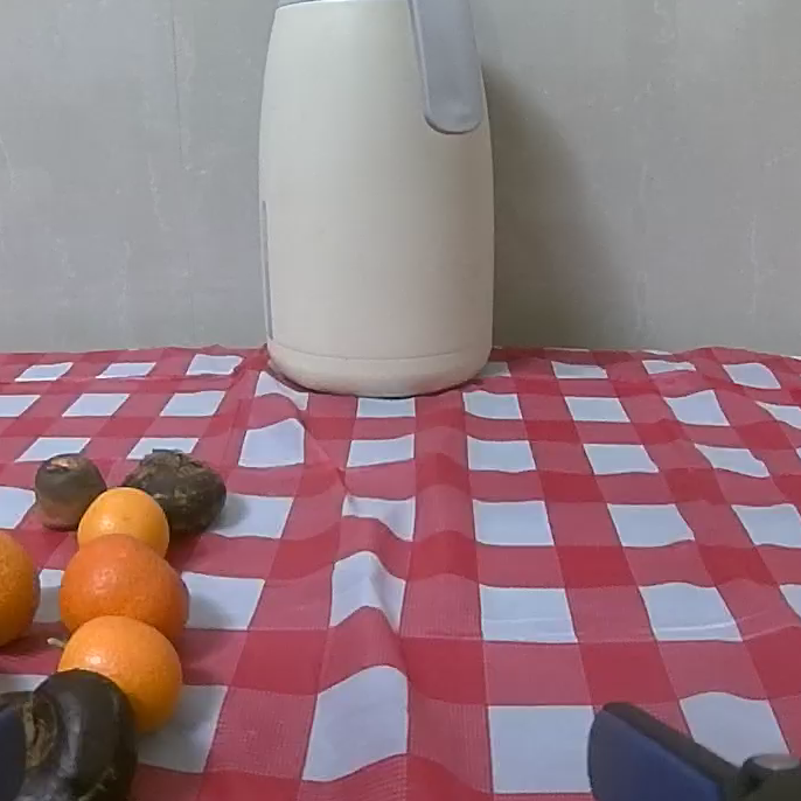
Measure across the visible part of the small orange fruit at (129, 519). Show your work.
Real size ≈ 2.9 cm
Edge pixels: (84, 514), (167, 524)
Size in pixels = √((167 − 84)² + (524 − 514)²) = 84 px
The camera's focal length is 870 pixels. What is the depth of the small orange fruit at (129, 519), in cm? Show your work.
Distance from the camera = focal length × real size / size in pixels = 870 × 2.9 / 84 = 30.0 cm
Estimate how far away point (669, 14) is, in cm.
46.1
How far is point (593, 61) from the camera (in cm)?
48.3
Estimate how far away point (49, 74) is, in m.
0.530
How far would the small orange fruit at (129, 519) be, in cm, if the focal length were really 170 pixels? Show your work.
Distance from the camera = focal length × real size / size in pixels = 170 × 2.9 / 84 = 5.9 cm
